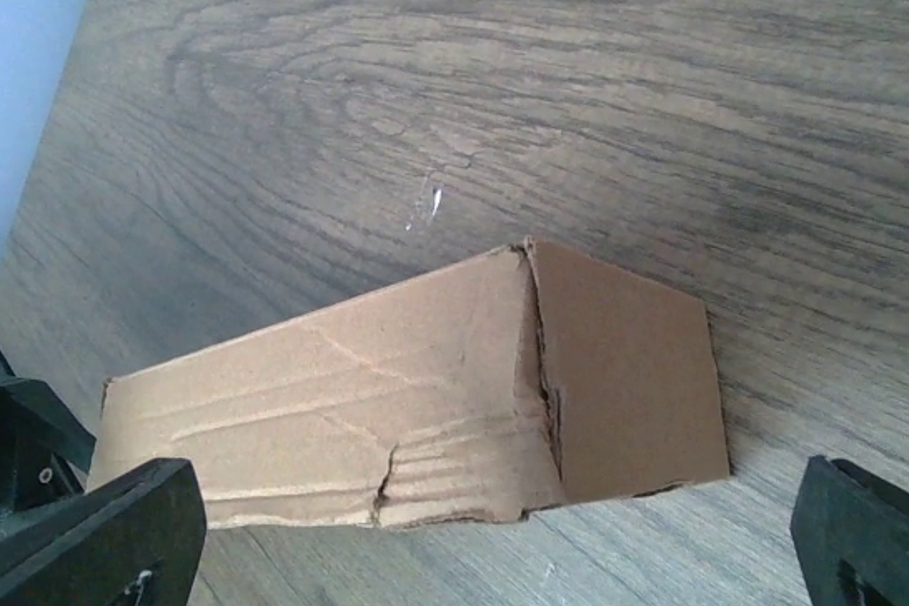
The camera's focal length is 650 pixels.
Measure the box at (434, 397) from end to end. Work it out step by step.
Real span ≈ 20.2 cm
Edge pixels: (90, 466), (712, 342)
Apparent span = √((712 − 90)² + (466 − 342)²) = 634 px
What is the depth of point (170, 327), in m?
0.386
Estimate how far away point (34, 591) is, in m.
0.066
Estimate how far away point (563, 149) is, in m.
0.235
